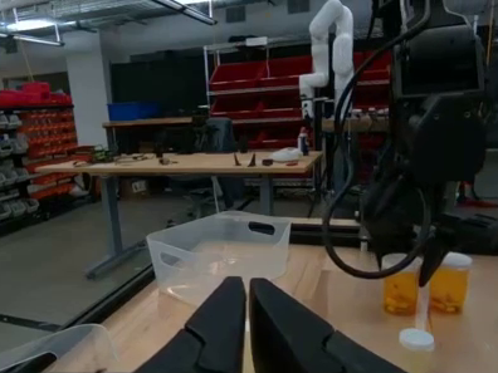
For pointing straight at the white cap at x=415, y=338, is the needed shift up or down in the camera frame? Down.
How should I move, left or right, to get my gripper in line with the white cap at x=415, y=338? Right.
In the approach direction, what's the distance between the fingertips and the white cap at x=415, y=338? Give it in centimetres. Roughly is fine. 20 centimeters.
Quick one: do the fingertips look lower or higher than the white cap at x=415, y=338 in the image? Higher.
